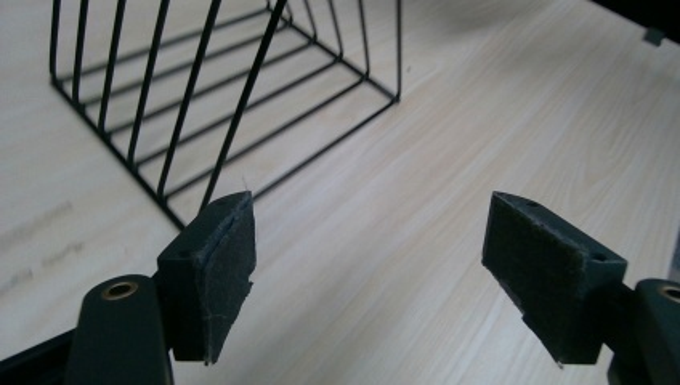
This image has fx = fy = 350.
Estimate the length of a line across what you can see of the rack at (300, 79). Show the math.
Physical span ≈ 20.7 cm
Opposite edges: (79, 114), (379, 114)
Apparent span = 379 - 79 = 300 px
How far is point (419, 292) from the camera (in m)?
0.20
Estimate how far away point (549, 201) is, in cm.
25.6
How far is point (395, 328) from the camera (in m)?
0.18
